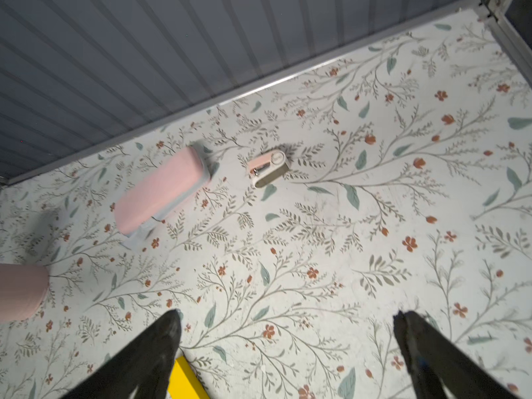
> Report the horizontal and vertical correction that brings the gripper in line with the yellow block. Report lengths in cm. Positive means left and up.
[13.3, -23.6]
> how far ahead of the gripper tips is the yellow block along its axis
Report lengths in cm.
8.8
